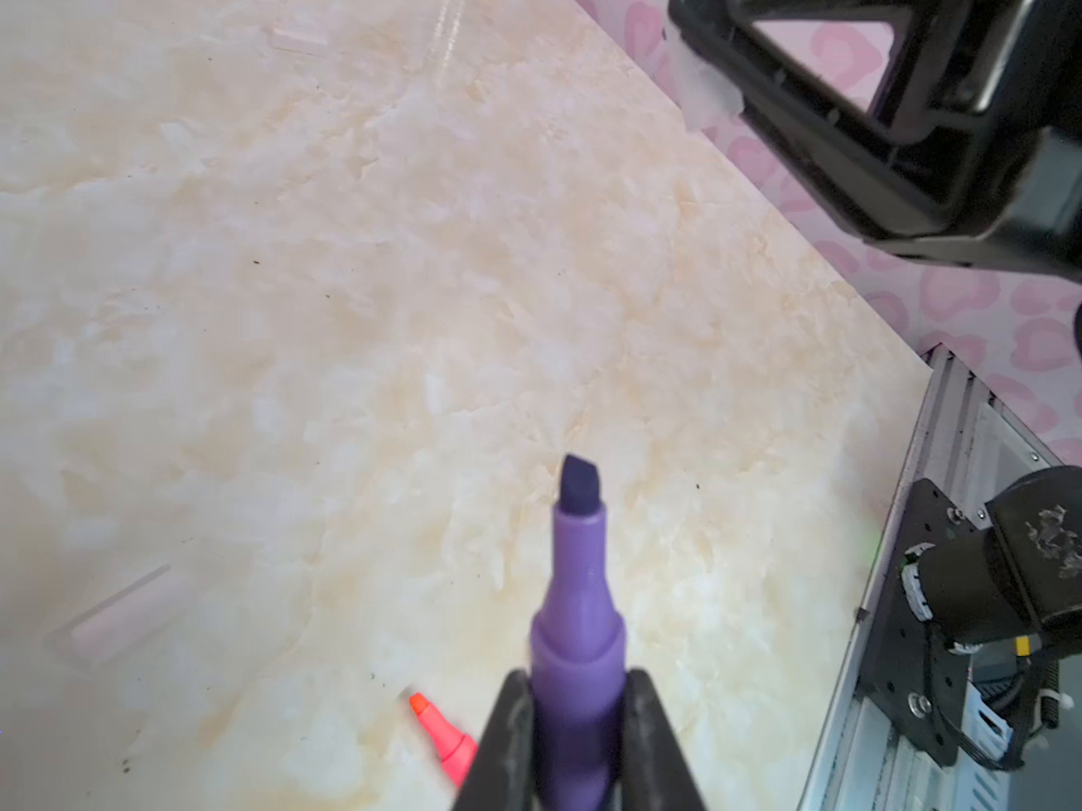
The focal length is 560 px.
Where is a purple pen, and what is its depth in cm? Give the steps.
Pixel: (575, 634)
Endpoints: (530, 668), (624, 668)
Size in the image = 624 - 530 = 94 px
Physical size ≈ 1.4 cm
Distance = focal length * physical size / size in the image = 560 * 1.4 / 94 = 8.3 cm
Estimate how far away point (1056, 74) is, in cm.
11.1
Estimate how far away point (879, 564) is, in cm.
40.2
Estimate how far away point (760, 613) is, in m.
0.337
